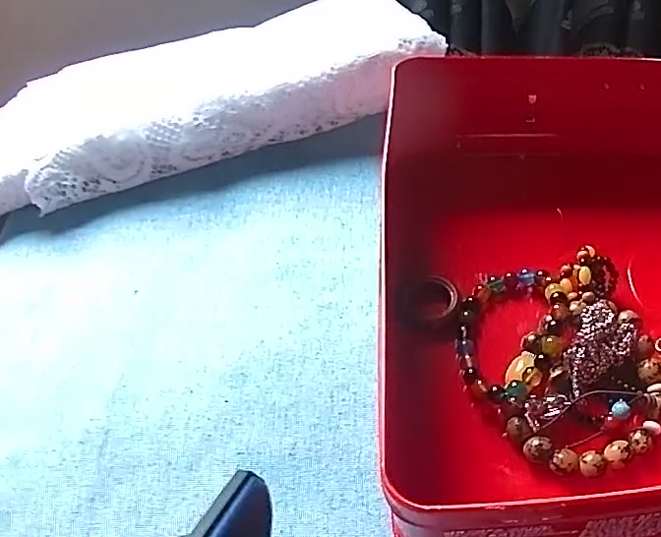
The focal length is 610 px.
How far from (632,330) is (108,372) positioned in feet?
0.798

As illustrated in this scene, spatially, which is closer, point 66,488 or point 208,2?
point 66,488

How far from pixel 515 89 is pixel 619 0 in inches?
26.80

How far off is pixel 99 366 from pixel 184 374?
50 millimetres

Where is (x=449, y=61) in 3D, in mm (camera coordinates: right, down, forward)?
(56, -106, 290)

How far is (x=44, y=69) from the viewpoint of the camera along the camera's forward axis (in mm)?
1101

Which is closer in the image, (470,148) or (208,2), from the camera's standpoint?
(470,148)

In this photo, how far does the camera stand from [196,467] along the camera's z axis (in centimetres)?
24.3

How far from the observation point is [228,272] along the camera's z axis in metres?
0.310

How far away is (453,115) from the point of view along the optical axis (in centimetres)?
31.2

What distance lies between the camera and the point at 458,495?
21.4cm

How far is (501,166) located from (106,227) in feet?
0.775

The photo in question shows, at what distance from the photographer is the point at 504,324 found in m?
0.261

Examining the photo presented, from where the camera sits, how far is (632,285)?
0.262 m

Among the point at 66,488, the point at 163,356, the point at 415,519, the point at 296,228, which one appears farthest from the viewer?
the point at 296,228

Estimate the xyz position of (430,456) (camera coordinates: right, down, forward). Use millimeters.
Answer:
(37, 74, 226)

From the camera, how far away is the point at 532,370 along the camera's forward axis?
0.223 metres

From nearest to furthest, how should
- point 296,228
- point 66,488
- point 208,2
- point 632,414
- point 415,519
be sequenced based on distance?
point 415,519 < point 632,414 < point 66,488 < point 296,228 < point 208,2

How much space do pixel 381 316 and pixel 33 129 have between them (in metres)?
0.308

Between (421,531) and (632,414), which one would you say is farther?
(632,414)

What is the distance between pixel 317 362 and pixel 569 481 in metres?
0.119

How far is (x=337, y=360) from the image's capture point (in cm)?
26.4

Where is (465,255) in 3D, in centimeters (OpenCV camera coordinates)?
(6.6, -0.7, 29.1)
